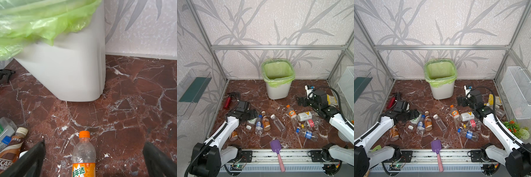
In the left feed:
I'm trying to aim at the orange-capped bottle at (83, 154) — tell me the sideways and up/down shift. Answer: Shift it 0.8 inches to the left and 6.0 inches down.
How far does the hand have to reach forward to get level with the orange-capped bottle at (83, 154)? Answer: Around 3.4 inches to go.
